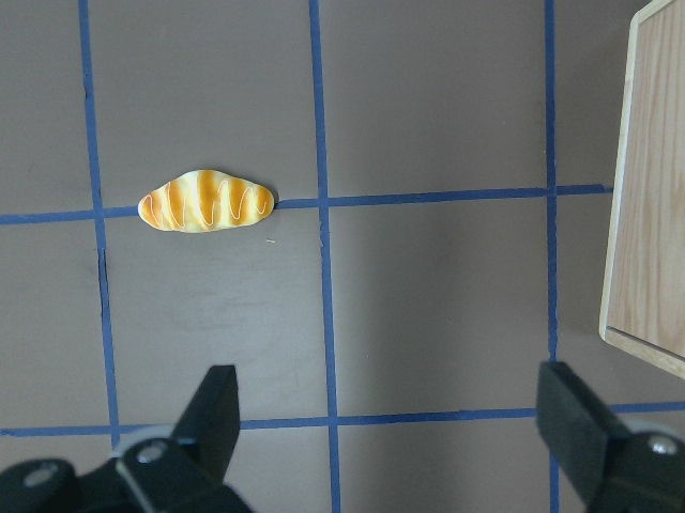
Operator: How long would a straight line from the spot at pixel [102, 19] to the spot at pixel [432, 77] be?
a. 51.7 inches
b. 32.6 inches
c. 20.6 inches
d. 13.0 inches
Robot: d. 13.0 inches
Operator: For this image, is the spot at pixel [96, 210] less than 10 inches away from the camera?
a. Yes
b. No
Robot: b. No
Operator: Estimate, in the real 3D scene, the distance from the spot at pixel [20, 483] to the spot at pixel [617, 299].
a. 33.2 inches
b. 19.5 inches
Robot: b. 19.5 inches
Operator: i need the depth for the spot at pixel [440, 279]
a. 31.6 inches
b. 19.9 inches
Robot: b. 19.9 inches
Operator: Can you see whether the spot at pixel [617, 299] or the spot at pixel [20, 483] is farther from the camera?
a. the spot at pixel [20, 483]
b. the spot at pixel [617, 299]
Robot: b. the spot at pixel [617, 299]
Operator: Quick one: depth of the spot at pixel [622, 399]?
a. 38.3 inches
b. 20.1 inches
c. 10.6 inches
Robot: b. 20.1 inches
